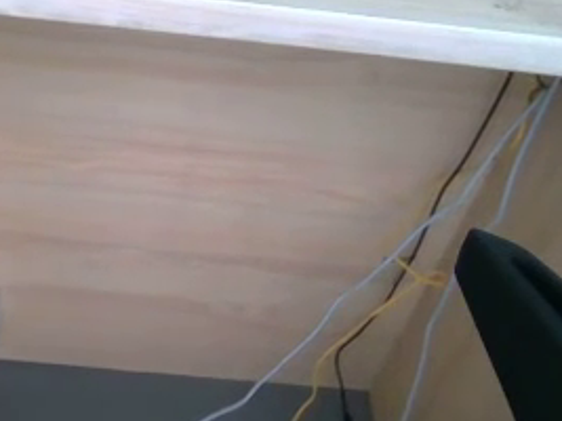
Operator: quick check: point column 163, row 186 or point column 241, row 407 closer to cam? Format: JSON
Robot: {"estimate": "point column 163, row 186"}
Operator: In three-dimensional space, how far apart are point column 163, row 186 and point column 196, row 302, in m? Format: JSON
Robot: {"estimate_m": 0.255}
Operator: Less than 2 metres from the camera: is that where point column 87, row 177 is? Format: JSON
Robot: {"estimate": true}
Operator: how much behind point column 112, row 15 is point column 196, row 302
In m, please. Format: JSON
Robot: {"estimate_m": 0.872}
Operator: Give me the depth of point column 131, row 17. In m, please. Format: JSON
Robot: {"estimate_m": 0.306}
